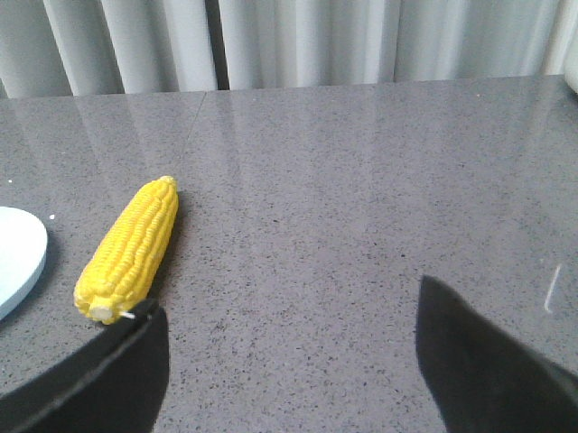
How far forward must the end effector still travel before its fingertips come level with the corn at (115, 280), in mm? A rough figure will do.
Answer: Something like 180 millimeters.
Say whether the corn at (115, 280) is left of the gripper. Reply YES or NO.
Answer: YES
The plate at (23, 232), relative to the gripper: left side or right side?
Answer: The answer is left.
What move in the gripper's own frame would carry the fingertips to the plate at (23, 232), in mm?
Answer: You'd move 249 millimeters to the left, 98 millimeters down and 282 millimeters forward.
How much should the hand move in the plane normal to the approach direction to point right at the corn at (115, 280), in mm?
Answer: The sideways and vertical offset from the gripper's axis to the corn at (115, 280) is 126 millimeters to the left and 90 millimeters down.
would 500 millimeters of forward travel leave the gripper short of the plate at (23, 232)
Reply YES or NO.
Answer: NO
